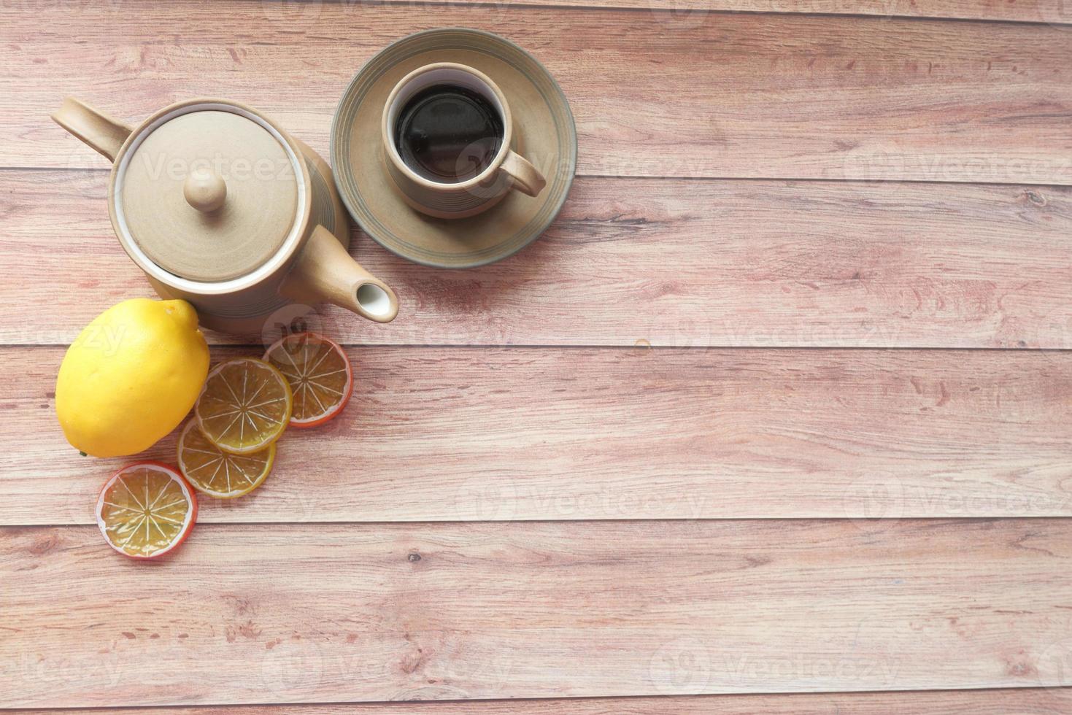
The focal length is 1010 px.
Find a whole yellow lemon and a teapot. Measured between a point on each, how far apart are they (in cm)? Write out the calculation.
Whole yellow lemon: pixel (130, 376), depth ≈ 52.8 cm
Teapot: pixel (230, 214), depth ≈ 50.8 cm
Gap in the image plane ≈ 10.1 cm
Depth gap = 52.8 - 50.8 = 2.0 cm
Total distance = sqrt(gap in the image plane^2 + depth gap^2) = sqrt(10.1^2 + 2.0^2) = 10.3 cm
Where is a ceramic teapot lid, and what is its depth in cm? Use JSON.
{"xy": [208, 193], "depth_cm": 48.7}
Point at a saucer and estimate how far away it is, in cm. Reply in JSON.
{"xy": [528, 139], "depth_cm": 59.9}
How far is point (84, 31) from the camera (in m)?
0.623
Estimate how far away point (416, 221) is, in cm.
59.5
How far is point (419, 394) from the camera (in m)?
0.633
